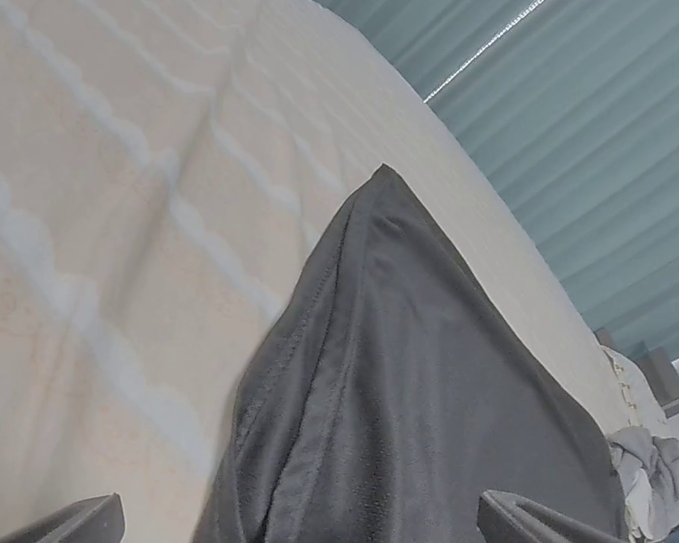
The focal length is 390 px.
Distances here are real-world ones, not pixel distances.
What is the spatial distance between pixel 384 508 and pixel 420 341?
0.412 ft

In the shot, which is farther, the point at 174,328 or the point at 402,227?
the point at 402,227

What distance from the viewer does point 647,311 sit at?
1.607 m

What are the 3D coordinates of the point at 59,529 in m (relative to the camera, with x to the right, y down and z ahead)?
(-0.057, 0.052, 0.056)

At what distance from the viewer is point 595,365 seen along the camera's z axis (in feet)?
3.191

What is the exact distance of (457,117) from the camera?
5.117 ft

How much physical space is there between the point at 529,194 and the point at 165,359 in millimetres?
1743

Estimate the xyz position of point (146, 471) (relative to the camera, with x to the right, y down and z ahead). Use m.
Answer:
(-0.058, 0.061, 0.100)

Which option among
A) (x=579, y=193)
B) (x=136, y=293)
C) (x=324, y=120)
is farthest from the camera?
(x=579, y=193)

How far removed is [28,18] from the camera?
0.161 meters

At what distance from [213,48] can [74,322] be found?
0.282 meters

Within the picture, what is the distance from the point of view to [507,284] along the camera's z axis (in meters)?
0.588

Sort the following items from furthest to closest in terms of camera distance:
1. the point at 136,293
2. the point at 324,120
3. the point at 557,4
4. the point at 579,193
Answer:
the point at 579,193 → the point at 557,4 → the point at 324,120 → the point at 136,293

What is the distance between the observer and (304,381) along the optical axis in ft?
0.531

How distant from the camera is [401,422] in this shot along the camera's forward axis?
0.197 metres

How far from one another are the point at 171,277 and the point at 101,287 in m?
0.033

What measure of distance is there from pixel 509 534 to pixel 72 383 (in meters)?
0.126

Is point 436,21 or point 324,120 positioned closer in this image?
point 324,120

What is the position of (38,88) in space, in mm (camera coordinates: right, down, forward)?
(-138, -91, 143)

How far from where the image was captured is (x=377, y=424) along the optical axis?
7.08 inches

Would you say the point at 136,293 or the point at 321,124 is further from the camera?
the point at 321,124

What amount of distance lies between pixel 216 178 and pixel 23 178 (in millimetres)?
102

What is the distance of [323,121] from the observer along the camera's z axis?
0.380 metres
